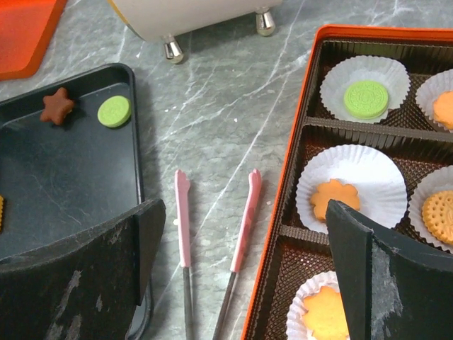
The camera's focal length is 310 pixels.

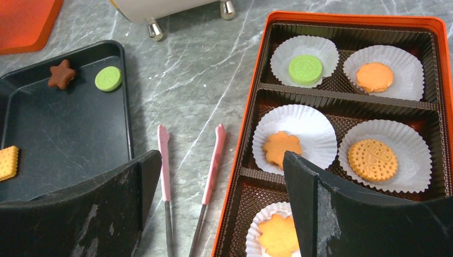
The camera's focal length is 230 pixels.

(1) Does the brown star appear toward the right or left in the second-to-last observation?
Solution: Left
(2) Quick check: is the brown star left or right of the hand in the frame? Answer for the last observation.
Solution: Left
